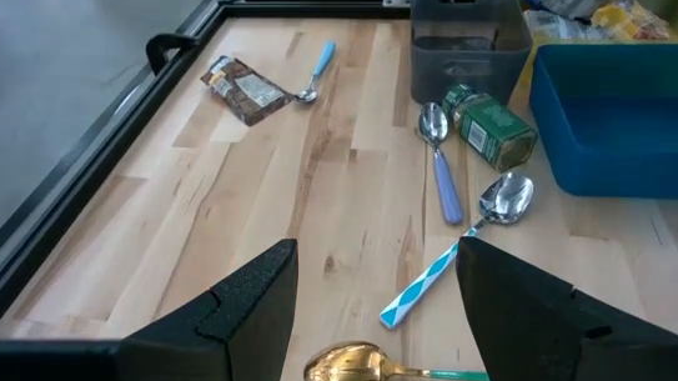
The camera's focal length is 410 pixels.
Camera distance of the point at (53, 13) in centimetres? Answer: roughly 283.1 cm
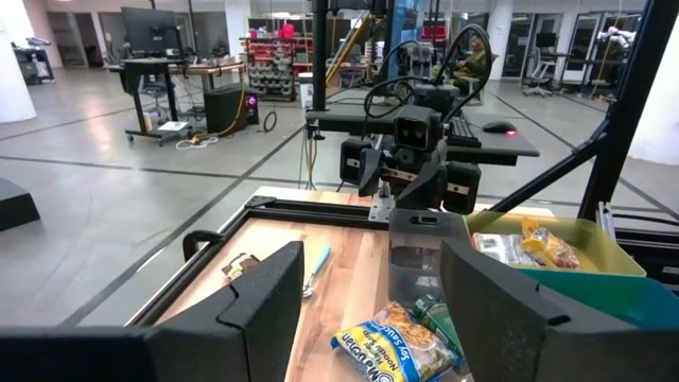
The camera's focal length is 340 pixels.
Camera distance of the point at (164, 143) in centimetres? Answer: roughly 412.7 cm
